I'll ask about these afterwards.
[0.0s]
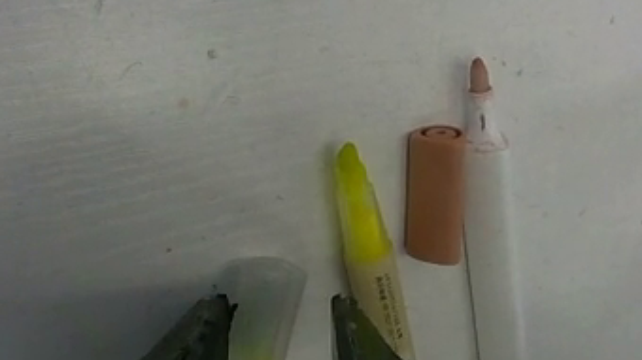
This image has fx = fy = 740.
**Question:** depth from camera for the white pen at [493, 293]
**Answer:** The white pen at [493, 293] is at a depth of 0.187 metres.

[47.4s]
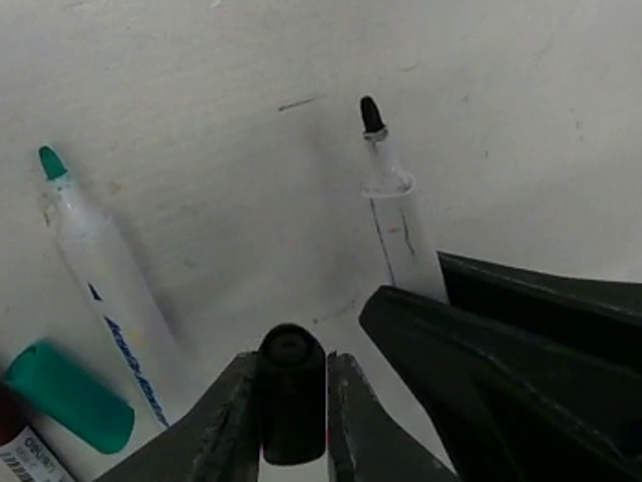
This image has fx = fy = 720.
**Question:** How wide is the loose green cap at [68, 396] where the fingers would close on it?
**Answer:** The loose green cap at [68, 396] is roughly 0.013 metres across.

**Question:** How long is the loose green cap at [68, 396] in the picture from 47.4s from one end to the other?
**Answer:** At its longest, the loose green cap at [68, 396] in the picture from 47.4s measures roughly 0.034 metres.

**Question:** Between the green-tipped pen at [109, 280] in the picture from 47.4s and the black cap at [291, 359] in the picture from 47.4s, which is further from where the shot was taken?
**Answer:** Measured from the camera, the farther of the black cap at [291, 359] in the picture from 47.4s and the green-tipped pen at [109, 280] in the picture from 47.4s is the green-tipped pen.

